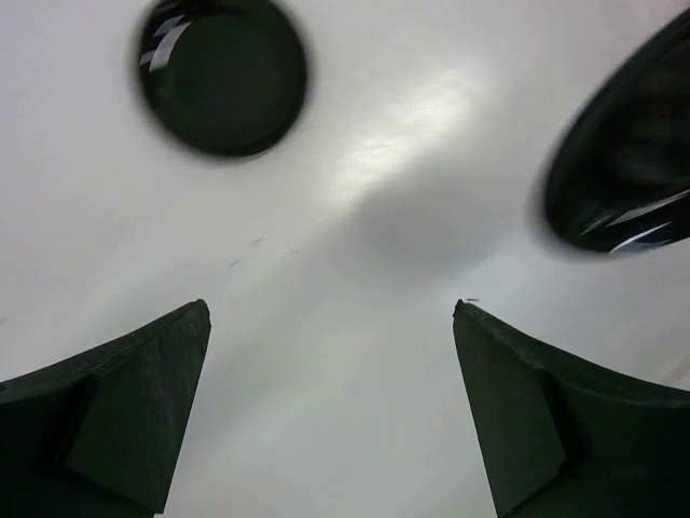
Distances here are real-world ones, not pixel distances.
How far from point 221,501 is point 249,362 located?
141 mm

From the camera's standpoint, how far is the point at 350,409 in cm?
41.5

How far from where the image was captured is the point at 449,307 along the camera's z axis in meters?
0.42

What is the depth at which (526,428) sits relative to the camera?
0.09m

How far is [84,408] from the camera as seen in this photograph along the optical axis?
0.08m

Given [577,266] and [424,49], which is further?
[577,266]

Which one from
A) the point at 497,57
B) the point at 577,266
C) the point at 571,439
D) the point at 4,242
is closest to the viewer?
the point at 571,439

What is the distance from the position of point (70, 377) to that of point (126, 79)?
0.36m

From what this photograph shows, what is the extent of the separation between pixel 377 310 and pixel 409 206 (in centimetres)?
10.4

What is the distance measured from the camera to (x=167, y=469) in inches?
4.58

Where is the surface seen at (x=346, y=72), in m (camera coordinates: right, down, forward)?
(-0.002, -0.172, 0.388)

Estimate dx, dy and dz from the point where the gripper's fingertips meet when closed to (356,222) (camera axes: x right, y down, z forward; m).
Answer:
(0.014, -0.053, 0.251)

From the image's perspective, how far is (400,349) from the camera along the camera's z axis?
1.365 ft

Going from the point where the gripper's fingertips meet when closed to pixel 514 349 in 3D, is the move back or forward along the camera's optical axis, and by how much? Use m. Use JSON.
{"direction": "back", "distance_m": 0.052}

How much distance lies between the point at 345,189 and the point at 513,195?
168 mm

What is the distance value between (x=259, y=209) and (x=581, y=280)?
334mm

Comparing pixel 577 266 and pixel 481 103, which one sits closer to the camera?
pixel 481 103

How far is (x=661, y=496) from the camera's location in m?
0.06

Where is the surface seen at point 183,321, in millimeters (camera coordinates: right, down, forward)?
(-50, 19, 128)

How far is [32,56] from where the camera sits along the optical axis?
0.35 metres

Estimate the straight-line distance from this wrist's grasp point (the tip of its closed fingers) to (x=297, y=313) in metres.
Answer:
0.26

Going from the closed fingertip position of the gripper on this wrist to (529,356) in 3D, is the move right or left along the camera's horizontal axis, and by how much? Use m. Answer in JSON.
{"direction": "right", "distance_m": 0.047}

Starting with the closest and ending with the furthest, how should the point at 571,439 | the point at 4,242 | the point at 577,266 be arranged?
the point at 571,439
the point at 4,242
the point at 577,266

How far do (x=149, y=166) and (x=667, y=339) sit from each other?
556 millimetres

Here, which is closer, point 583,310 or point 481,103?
point 481,103

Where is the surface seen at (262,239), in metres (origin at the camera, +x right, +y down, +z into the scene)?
(-0.080, -0.019, 0.391)

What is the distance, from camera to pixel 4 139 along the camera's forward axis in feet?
1.17
